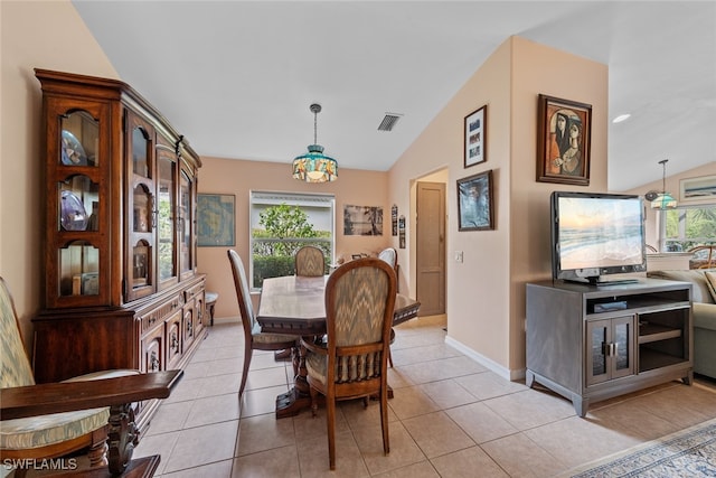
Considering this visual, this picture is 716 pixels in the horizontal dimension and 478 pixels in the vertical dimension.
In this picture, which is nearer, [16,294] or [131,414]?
[131,414]

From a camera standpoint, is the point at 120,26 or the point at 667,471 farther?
the point at 120,26

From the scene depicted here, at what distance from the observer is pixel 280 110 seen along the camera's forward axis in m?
3.11

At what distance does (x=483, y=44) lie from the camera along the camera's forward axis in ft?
8.02

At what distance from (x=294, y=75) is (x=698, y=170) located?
8.36 meters

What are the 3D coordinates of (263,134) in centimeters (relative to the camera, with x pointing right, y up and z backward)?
(-126, 139, -356)

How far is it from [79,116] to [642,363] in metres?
4.54

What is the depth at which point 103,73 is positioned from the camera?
2156mm

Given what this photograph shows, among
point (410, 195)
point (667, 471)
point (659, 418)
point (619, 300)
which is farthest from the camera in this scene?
point (410, 195)

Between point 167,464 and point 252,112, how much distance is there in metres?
3.20

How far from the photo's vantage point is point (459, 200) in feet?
9.84

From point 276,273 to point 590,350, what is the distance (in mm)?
3972

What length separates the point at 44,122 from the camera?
1.56 metres

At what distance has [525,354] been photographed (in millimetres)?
2424

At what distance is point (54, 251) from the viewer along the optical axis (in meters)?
1.54

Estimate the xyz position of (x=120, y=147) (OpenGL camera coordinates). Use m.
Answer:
(-1.47, 0.57, -1.64)

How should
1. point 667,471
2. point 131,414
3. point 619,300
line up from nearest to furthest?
point 131,414
point 667,471
point 619,300

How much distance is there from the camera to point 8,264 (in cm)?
139

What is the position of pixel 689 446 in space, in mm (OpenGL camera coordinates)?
(1979, -1235, -1589)

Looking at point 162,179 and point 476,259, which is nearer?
point 162,179

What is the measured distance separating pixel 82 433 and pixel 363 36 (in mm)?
3134

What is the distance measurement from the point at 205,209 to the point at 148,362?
8.66ft

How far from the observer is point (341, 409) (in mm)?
2006
